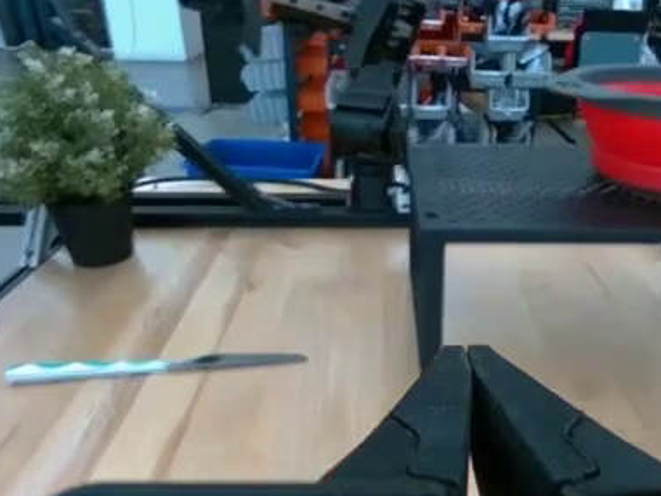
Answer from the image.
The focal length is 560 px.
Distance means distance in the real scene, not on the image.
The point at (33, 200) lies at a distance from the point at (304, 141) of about 233.4 cm.
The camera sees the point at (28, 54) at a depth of 55.2 cm.
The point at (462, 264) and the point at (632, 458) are 57.2 cm apart.
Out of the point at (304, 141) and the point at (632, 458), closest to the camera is the point at (632, 458).
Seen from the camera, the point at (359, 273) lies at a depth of 61.0 cm.
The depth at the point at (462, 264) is 61.8 cm.
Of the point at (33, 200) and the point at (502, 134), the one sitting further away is the point at (502, 134).
